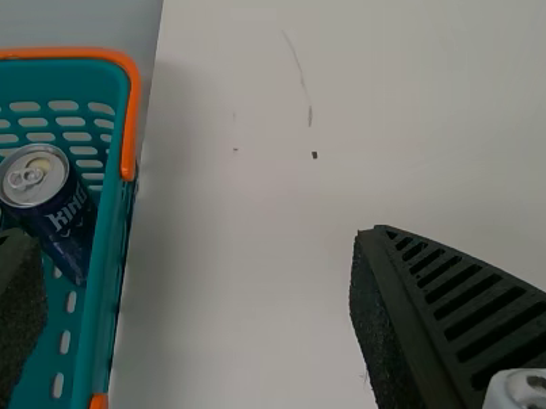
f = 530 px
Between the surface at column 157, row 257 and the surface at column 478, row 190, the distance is 0.224 meters.
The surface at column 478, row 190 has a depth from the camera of 0.374 meters.
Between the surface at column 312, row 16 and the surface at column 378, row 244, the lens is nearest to the surface at column 378, row 244.
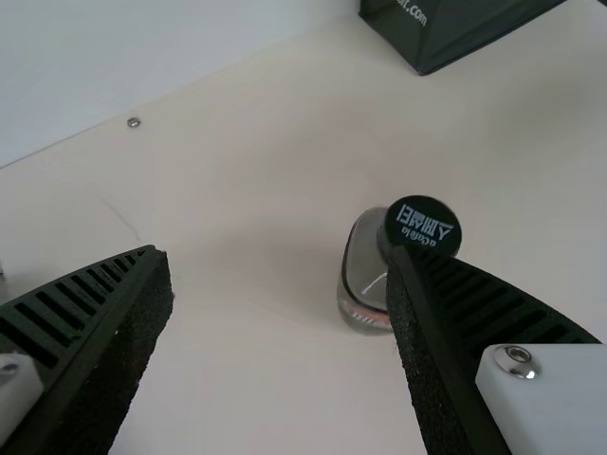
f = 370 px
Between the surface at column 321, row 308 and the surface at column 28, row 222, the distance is 0.304 meters.
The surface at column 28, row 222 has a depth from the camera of 0.367 meters.
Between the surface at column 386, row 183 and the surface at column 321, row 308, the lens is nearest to the surface at column 321, row 308.
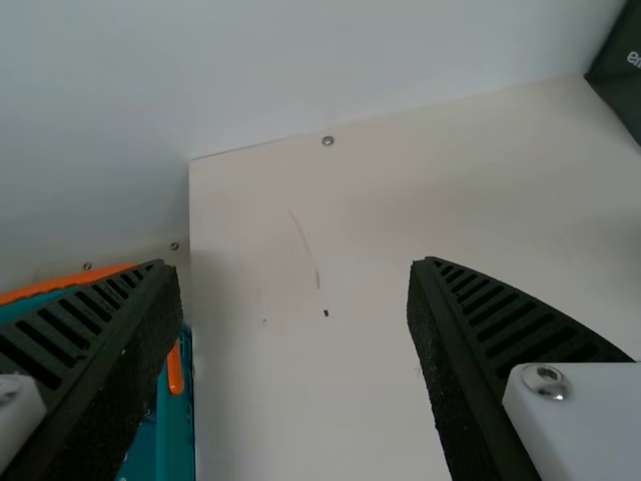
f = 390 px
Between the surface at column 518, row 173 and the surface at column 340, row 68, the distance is 0.218 meters.
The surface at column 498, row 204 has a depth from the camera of 0.396 meters.
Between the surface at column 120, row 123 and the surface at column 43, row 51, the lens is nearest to the surface at column 43, row 51.
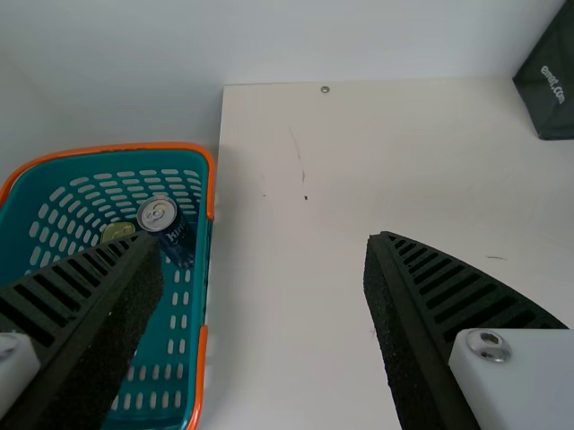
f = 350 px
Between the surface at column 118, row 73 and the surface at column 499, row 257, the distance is 0.626 meters.
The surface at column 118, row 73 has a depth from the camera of 0.564 meters.
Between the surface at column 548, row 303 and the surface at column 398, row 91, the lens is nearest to the surface at column 548, row 303.
